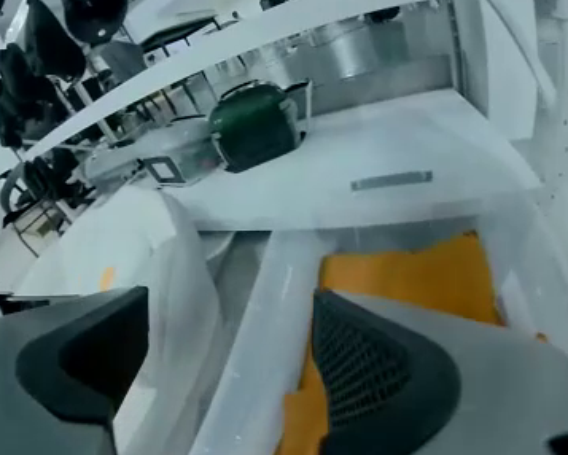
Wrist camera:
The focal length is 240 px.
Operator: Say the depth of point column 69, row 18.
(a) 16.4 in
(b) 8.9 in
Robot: b
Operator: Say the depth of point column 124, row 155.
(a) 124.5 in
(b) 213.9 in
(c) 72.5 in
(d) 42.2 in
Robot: d
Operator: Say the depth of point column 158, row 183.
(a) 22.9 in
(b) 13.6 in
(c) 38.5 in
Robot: c
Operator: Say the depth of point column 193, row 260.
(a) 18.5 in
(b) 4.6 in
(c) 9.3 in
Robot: a
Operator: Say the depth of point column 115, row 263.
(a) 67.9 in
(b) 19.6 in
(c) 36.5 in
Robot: b
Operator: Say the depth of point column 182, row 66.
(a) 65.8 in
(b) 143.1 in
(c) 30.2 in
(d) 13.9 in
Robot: d
